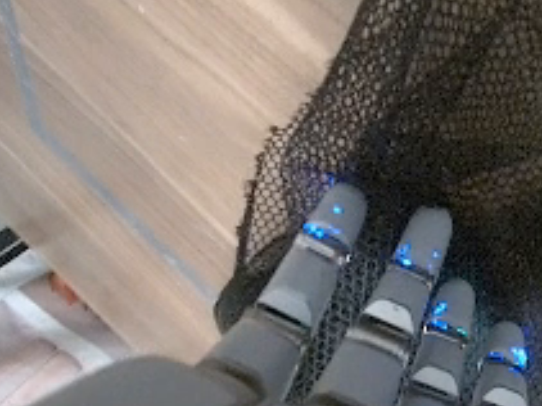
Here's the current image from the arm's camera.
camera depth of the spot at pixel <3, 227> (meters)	0.939
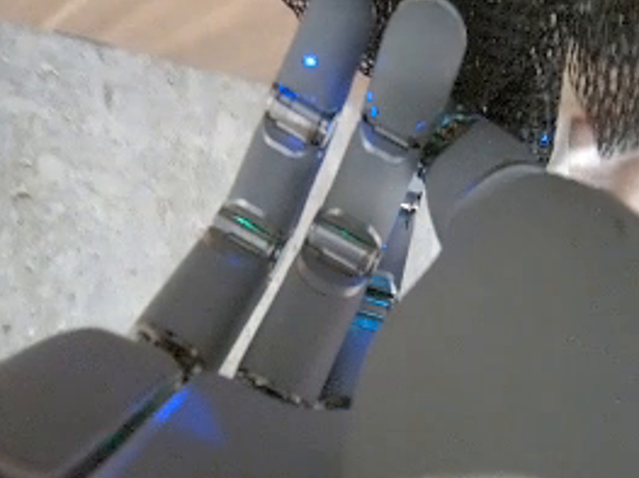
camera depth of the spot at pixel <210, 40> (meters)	0.440
